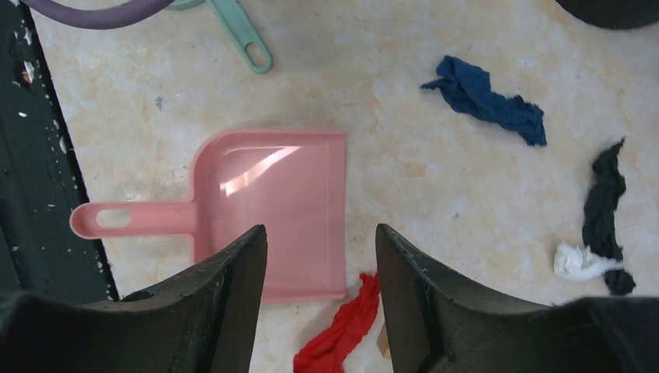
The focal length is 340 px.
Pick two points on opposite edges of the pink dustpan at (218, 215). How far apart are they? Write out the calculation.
True span ≈ 20.6 cm
Edges: (69, 217), (344, 215)
Span in the image = √((344 − 69)² + (217 − 215)²) = 275 px
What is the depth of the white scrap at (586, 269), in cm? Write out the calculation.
True span ≈ 2.8 cm
Edges: (585, 280), (590, 251)
Span in the image = √((590 − 585)² + (280 − 251)²) = 29 px
Depth = focal length × true span / span in the image = 340 × 2.8 / 29 = 32.8 cm
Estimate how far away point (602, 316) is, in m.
0.035
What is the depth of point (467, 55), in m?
0.310
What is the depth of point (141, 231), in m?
0.250
